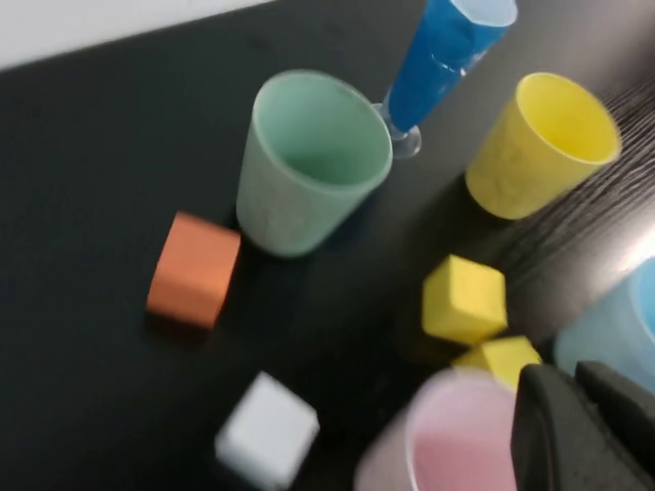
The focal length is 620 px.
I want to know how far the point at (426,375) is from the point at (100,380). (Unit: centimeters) 18.3 cm
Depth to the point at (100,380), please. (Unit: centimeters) 31.0 cm
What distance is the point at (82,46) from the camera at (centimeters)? 42.8 cm
